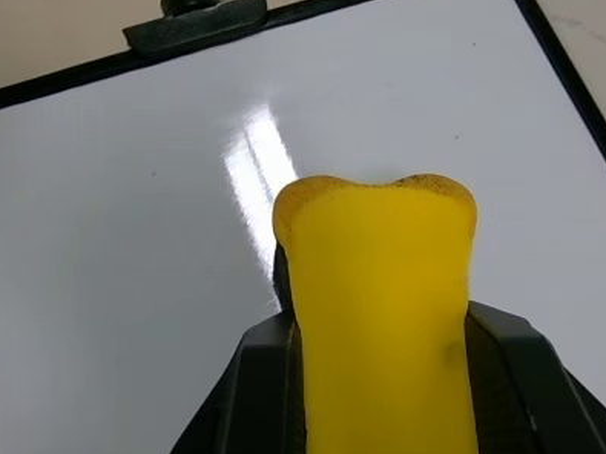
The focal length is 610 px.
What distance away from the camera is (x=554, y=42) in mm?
149

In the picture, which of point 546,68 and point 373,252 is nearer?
point 373,252

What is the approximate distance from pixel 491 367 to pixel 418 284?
0.063 feet

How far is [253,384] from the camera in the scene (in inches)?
2.91

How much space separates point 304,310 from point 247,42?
7.5 cm

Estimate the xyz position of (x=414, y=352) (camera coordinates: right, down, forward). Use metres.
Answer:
(0.017, 0.019, 0.090)

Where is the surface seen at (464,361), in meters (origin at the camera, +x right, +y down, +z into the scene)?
(0.025, 0.020, 0.090)

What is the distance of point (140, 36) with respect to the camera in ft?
0.471

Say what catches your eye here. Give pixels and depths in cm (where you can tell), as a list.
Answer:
- glossy board (20, 292)
- eraser (384, 416): 8.6 cm

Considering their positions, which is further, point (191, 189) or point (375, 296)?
point (191, 189)

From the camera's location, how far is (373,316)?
0.299 feet

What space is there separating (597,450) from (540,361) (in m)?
0.014

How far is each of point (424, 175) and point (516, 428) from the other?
2.54 inches

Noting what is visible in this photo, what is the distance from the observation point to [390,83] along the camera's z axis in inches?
5.48

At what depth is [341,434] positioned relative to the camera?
8.5 cm

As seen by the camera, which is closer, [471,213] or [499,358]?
[499,358]

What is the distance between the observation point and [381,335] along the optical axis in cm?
9.0

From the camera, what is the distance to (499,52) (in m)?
0.146
